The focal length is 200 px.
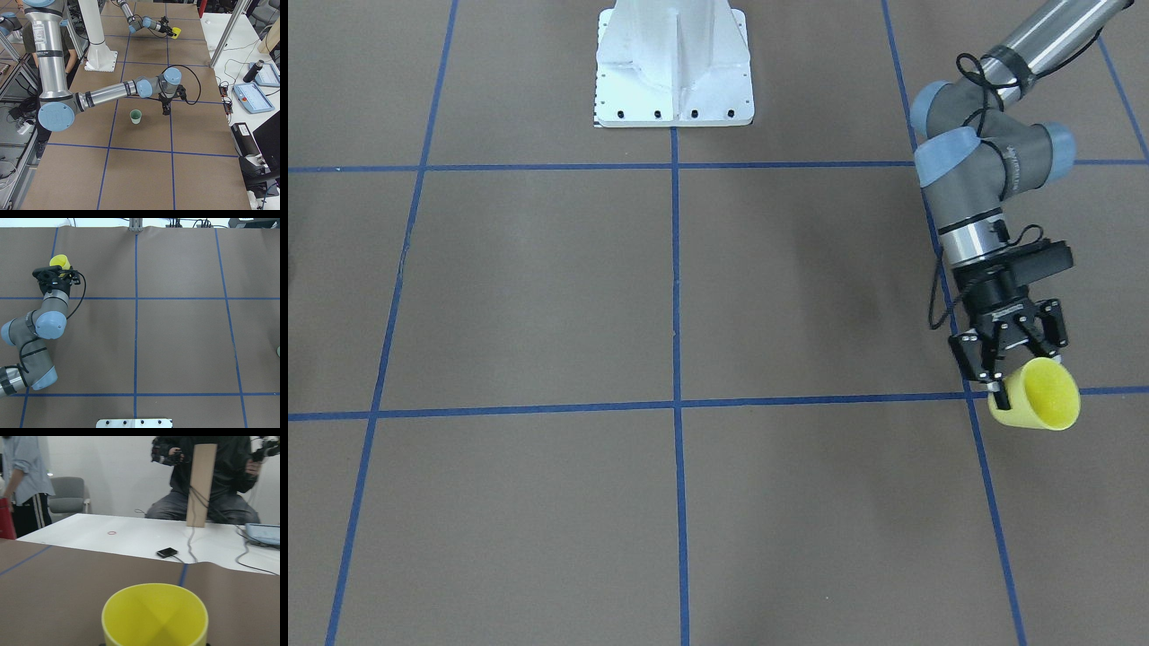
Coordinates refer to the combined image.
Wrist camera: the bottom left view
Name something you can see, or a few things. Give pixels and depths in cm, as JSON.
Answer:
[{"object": "white table", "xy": [132, 534], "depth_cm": 87.7}]

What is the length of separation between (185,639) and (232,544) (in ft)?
2.271

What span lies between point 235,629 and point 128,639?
226 mm

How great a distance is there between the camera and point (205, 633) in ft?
0.415

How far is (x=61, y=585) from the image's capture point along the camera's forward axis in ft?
1.398

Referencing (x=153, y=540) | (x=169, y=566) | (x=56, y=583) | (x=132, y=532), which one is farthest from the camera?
(x=132, y=532)

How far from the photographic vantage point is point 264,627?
1.031 feet

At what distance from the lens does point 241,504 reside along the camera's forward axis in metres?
1.019

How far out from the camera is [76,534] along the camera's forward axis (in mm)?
889

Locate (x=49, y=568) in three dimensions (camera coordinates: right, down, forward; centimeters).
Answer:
(-21.8, 6.5, 48.9)

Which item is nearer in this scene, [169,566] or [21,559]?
[169,566]

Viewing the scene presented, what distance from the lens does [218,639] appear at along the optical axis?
296 millimetres

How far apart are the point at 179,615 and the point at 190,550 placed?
1.899 feet

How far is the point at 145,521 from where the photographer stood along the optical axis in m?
1.031

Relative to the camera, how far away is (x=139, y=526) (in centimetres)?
97.2

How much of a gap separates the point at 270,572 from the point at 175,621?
536 millimetres

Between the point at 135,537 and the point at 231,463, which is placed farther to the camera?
the point at 231,463

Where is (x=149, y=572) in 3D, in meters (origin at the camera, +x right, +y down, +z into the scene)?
(0.022, 0.071, 0.469)
